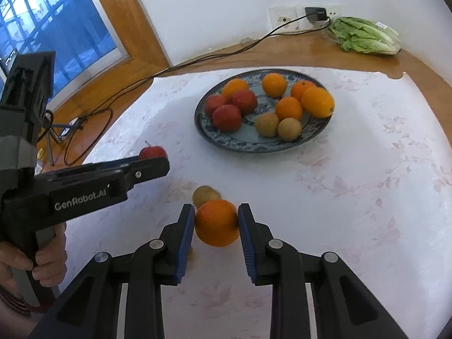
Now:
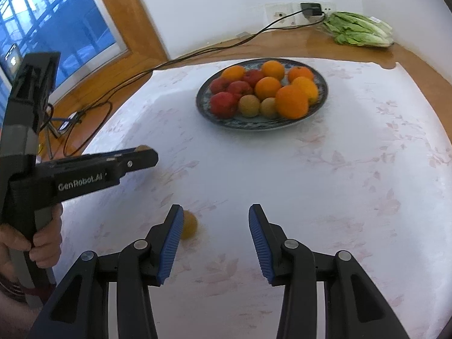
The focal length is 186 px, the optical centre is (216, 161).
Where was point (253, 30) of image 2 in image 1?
[257, 35]
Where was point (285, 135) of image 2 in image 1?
[286, 157]
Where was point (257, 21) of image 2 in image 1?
[261, 25]
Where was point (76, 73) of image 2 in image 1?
[78, 77]
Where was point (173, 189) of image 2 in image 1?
[170, 210]
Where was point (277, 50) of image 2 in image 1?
[281, 57]
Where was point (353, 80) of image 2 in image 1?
[360, 93]
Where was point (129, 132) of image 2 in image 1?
[128, 145]
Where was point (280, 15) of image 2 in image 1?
[284, 20]
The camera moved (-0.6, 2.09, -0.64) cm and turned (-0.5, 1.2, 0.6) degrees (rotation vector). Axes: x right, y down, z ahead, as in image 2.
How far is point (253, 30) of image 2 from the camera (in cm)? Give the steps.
Same point in image 1: (257, 35)
Lens distortion: too large to triangulate
Estimated depth ≈ 45.9 cm
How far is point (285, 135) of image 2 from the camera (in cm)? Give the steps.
Same point in image 1: (286, 157)
Lens distortion: small
Corrected for the turn = (286, 157) rotated by (0.5, -1.2, -0.6) degrees = (282, 155)
Shift in y = 155 − 135 = 20 px
Pixels from centre = 155 − 161 = -6 px
Depth = (focal length × move down − pixels from centre × move ahead) / shift = (186 × 2.09 − (-6) × (-0.64)) / 20 = (388.74 − 3.84) / 20 = 384.9 / 20 = 19.2 cm
